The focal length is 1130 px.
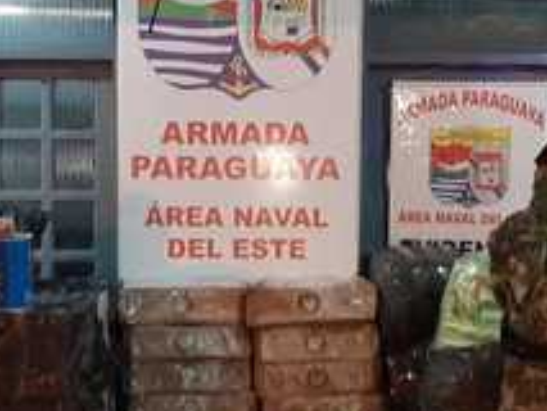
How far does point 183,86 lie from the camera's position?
210 inches

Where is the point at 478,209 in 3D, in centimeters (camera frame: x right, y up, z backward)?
(100, -2, -546)

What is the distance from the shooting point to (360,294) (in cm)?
501

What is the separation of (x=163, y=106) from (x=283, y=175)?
0.65 metres

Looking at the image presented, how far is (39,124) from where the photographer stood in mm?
5554

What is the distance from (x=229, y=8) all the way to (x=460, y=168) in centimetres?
135

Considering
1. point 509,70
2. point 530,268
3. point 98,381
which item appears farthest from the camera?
point 509,70

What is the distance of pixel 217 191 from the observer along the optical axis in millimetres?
5349

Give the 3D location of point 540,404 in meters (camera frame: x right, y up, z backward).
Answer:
(0.92, -0.69, -3.86)

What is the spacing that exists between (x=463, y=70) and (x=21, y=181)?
7.33 feet

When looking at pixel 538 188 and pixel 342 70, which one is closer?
pixel 538 188

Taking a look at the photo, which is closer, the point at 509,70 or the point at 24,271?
the point at 24,271

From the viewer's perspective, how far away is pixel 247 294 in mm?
5056

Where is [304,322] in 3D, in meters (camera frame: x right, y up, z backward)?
(0.14, -0.52, -5.00)

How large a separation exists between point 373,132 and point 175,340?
144 cm

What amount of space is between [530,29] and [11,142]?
2612 mm

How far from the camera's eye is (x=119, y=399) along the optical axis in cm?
505

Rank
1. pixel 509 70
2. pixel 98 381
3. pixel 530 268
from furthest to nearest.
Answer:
1. pixel 509 70
2. pixel 98 381
3. pixel 530 268

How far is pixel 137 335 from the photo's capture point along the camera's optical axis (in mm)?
5008

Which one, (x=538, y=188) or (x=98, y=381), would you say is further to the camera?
(x=98, y=381)

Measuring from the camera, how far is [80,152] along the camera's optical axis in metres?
5.59

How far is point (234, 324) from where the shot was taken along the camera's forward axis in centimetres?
503

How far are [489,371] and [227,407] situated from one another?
1.38m
